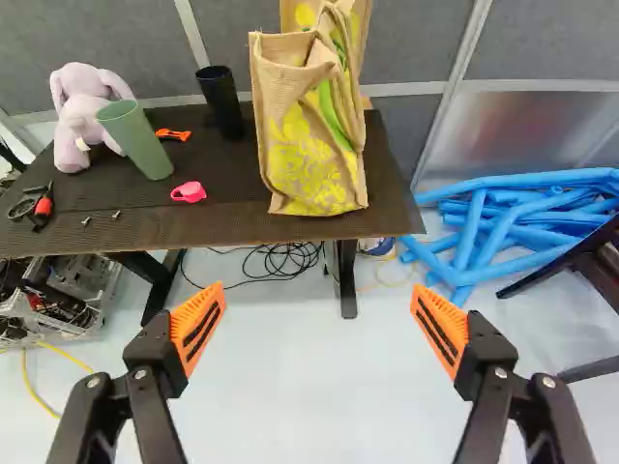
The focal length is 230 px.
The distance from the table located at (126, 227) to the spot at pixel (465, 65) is 119.3 cm.
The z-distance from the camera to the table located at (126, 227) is 50.9 cm.
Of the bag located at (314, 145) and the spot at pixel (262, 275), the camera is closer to the bag located at (314, 145).
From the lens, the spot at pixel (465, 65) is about 84.0 cm away.
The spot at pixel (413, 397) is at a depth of 84.0 cm.
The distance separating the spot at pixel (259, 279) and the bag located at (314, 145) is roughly 87.7 cm.
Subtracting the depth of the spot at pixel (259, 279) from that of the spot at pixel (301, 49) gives -80.2 cm.
